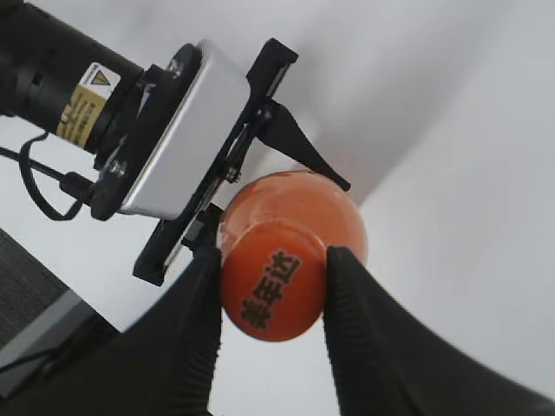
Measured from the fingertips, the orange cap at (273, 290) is 1.1 cm away.
